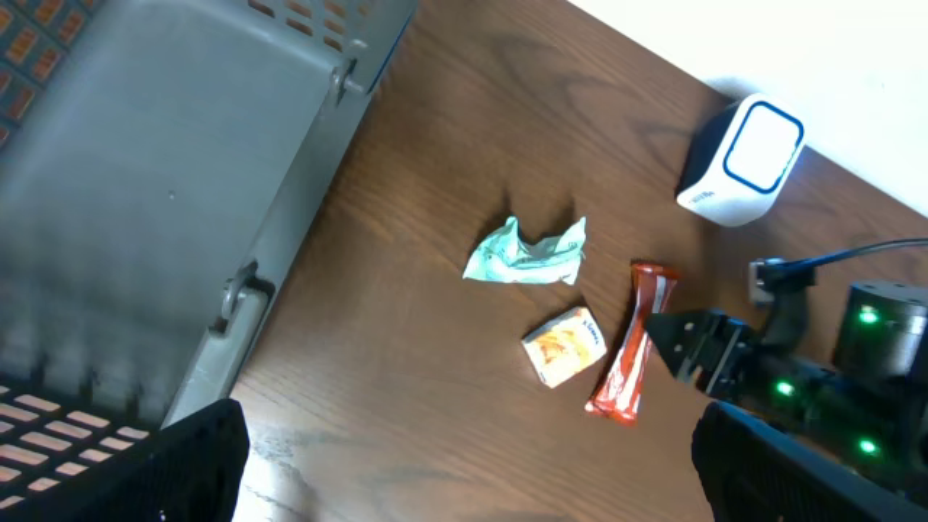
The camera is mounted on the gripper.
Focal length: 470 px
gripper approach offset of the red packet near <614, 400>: 30.4 cm.
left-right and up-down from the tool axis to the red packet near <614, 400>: 15.3 cm to the right; 27.2 cm down.
